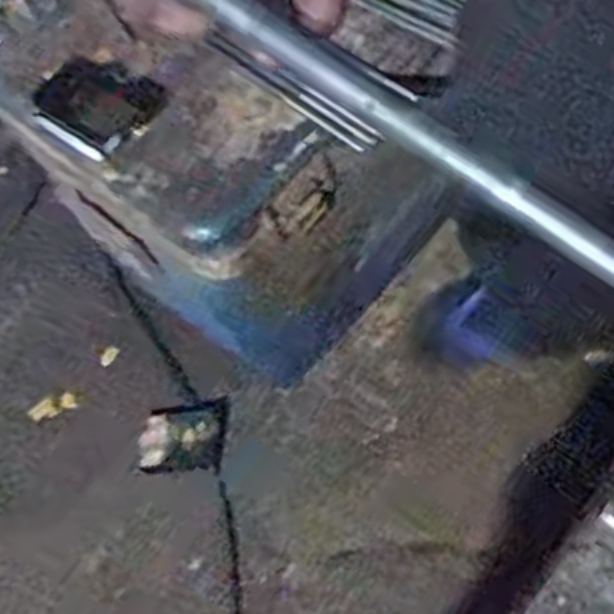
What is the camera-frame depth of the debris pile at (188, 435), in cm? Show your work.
Edge pixels: (136, 442), (225, 442)
Physical size across the line of sight ≈ 10.1 cm
Size in the image = 225 - 136 = 89 px
Focal length ≈ 920 px
Distance from the camera = focal length * physical size / size in the image = 920 * 10.1 / 89 = 104.4 cm
